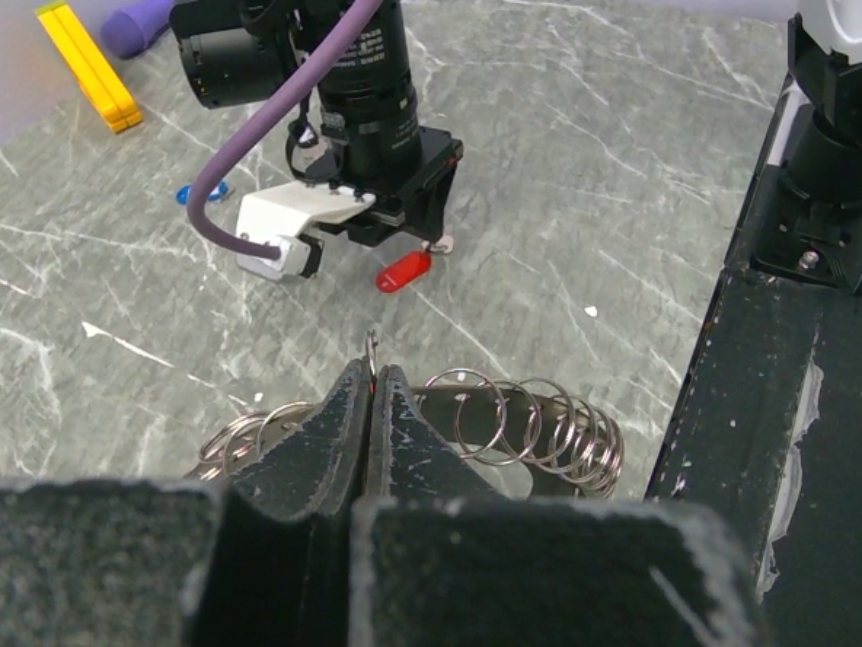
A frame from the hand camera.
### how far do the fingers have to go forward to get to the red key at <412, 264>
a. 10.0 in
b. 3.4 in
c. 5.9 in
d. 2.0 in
a. 10.0 in

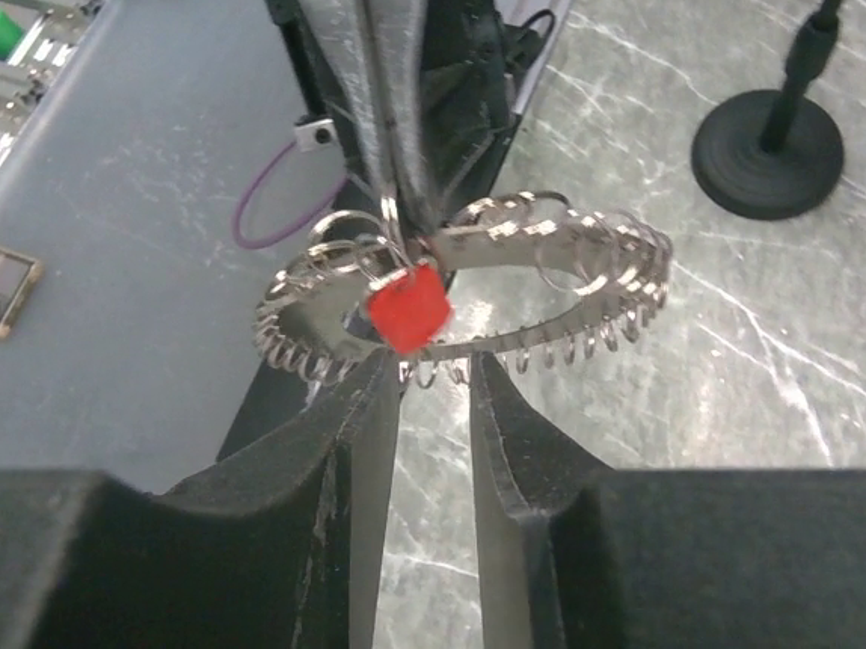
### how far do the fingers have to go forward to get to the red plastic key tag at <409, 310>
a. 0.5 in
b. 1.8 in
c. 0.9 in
c. 0.9 in

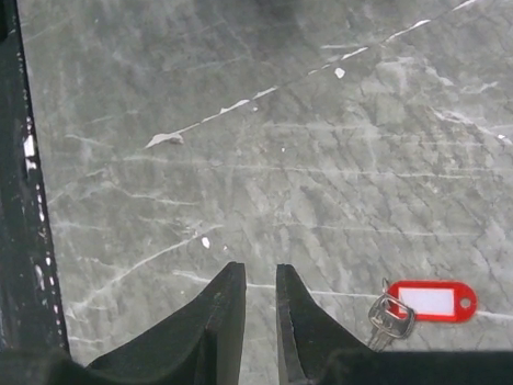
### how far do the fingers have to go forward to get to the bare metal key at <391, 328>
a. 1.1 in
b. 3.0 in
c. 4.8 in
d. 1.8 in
d. 1.8 in

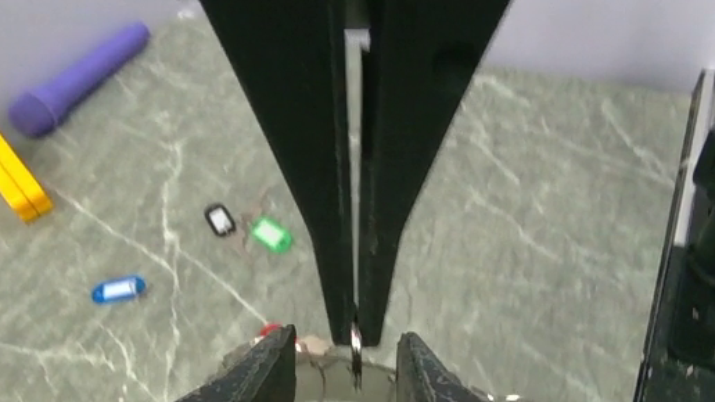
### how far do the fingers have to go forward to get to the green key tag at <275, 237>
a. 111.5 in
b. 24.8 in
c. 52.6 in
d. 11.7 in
d. 11.7 in

